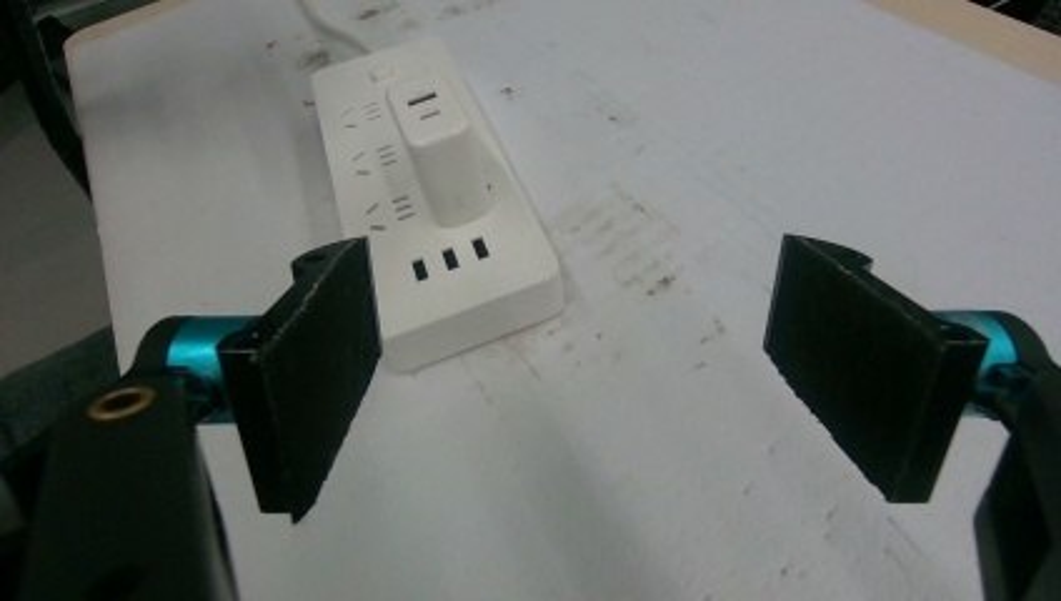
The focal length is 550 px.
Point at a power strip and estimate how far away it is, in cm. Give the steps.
Pixel: (429, 191)
Opposite edges: (344, 226), (513, 173)
Apparent span = √((513 − 344)² + (226 − 173)²) = 177 px
Real span ≈ 8.5 cm
Distance from the camera = focal length × real span / apparent span = 550 × 8.5 / 177 = 26.4 cm
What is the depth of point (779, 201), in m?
0.274
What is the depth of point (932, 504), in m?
0.188
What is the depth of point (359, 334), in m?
0.104
